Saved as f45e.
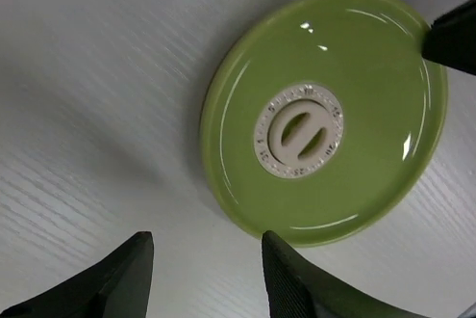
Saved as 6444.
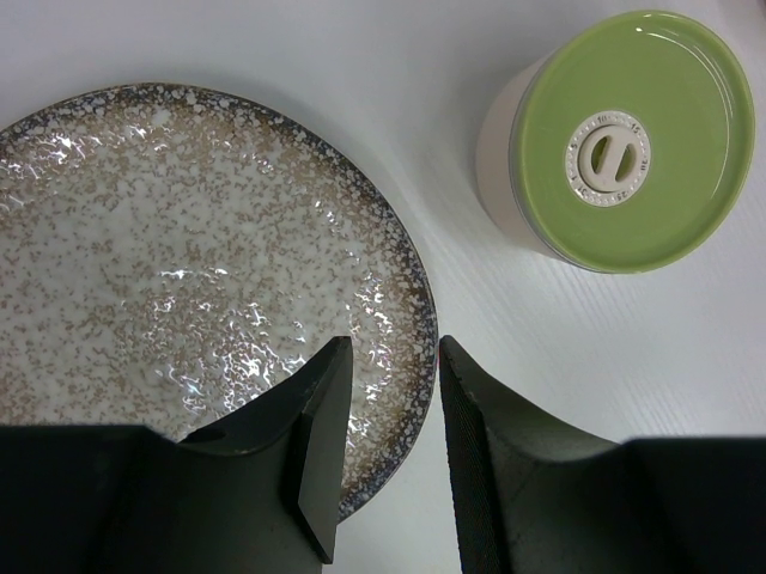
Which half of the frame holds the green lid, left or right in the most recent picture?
Right.
